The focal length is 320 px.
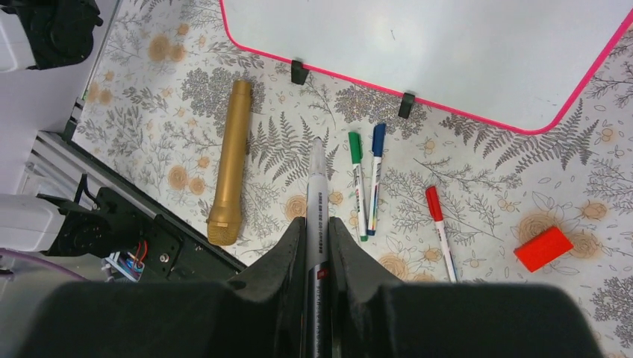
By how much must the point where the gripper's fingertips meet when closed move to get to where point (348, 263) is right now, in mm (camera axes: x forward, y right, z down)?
(-61, 9, 4)

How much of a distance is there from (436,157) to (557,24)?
0.564 feet

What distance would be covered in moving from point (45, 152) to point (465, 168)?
750 mm

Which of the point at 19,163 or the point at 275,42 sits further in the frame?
the point at 19,163

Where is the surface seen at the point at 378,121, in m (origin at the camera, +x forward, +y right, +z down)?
(0.415, 0.076, -0.079)

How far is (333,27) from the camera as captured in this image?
364 millimetres

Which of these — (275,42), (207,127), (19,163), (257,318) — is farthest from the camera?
(19,163)

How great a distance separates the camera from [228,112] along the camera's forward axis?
1.495 ft

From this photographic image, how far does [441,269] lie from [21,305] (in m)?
0.812

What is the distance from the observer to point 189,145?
0.513 m

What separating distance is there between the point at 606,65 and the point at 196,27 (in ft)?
1.777

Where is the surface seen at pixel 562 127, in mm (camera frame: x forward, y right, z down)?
(349, 266, -60)

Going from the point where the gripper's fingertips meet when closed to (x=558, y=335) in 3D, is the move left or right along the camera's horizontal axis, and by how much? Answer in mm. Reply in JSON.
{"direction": "right", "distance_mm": 23}

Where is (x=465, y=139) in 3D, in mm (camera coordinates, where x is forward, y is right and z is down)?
(381, 173, -52)

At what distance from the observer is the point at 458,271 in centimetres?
38.3

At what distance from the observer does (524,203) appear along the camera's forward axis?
361 mm

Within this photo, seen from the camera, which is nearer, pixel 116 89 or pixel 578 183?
pixel 578 183

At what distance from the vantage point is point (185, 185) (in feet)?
1.687

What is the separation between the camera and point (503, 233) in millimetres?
368

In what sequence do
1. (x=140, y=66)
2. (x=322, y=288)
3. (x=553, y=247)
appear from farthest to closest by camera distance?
(x=140, y=66)
(x=553, y=247)
(x=322, y=288)

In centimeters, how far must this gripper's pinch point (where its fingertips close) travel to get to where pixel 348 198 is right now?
28.1

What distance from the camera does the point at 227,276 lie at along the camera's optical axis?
0.487 m

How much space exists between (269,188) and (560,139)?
0.360 meters

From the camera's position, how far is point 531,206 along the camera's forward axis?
0.359 metres

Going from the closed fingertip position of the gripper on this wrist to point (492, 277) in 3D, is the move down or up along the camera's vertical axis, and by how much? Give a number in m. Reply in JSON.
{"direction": "down", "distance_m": 0.092}

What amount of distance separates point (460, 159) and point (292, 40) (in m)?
0.252

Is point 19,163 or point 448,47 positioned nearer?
point 448,47
